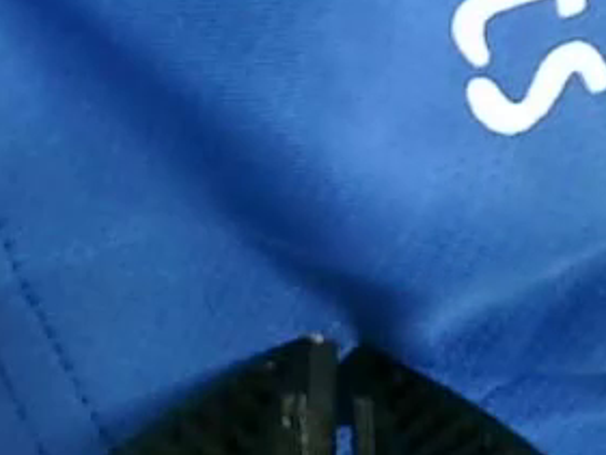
distance from the blue shirt @ (x=397, y=76) to pixel (x=475, y=283) is roughly 2.9 centimetres
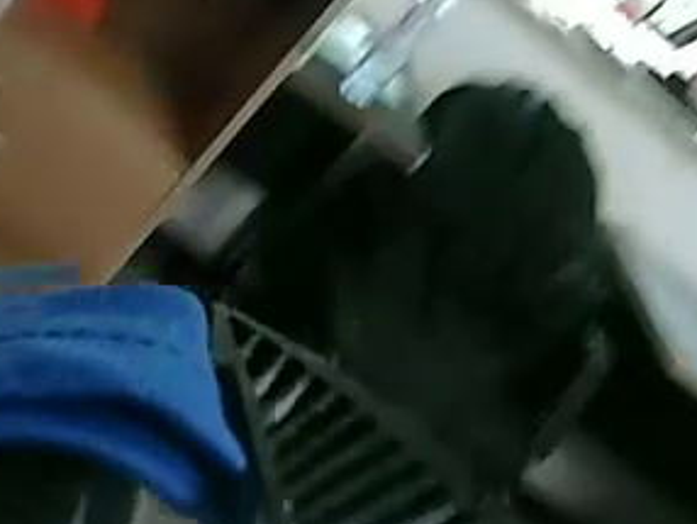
distance from the wooden cabinet @ (x=18, y=96) to pixel (x=481, y=396) is roughly 95.5 centimetres
